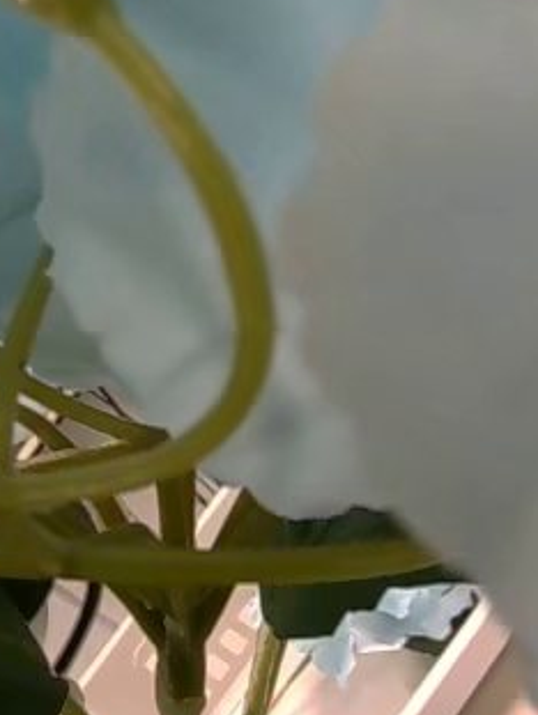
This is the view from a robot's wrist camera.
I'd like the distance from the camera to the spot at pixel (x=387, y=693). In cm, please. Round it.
60 centimeters
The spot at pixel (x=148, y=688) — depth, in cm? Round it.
73 centimeters
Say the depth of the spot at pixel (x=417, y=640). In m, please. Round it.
0.58 meters
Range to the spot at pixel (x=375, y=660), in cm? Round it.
63 centimeters
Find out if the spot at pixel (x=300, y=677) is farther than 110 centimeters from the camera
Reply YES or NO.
NO
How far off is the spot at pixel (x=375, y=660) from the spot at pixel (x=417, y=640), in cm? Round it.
6 centimeters
